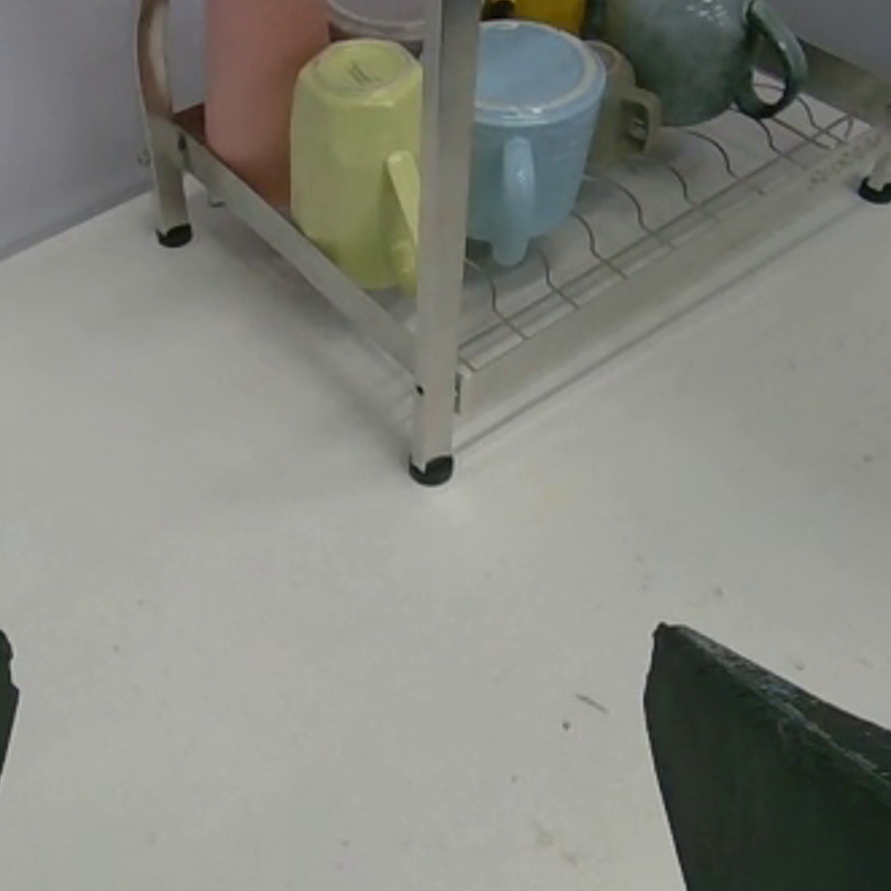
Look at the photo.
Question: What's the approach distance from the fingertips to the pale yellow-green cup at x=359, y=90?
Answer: 16.0 in

